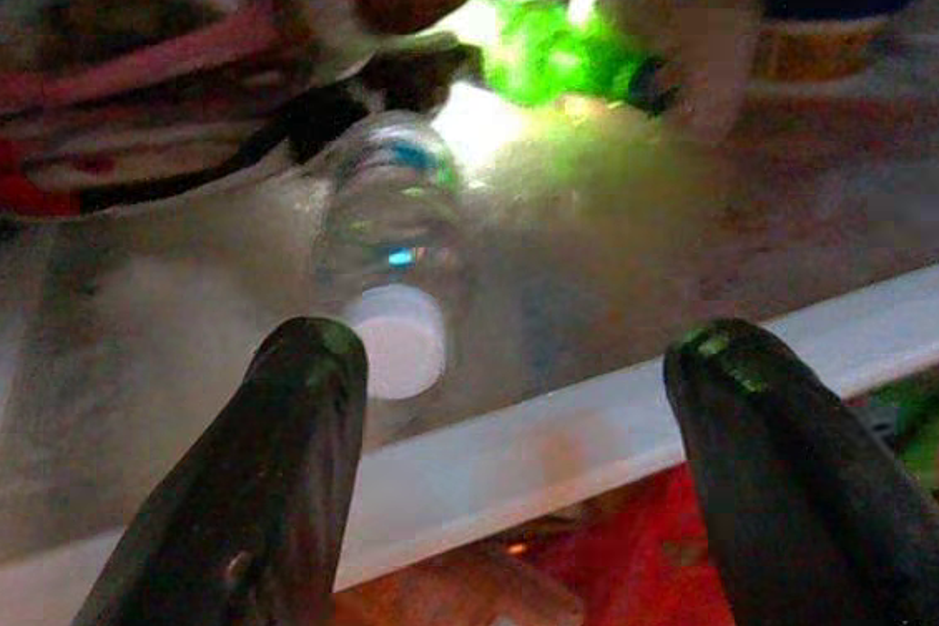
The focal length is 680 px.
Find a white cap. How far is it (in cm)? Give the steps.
Pixel: (396, 319)
Edge pixels: (384, 286), (418, 394)
Apparent size = √((418 − 384)² + (394 − 286)²) = 113 px
Real size ≈ 3.0 cm
Depth = focal length × real size / apparent size = 680 × 3.0 / 113 = 18.1 cm
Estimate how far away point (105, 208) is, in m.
0.300
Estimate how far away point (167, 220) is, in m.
0.310
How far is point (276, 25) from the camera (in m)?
0.308
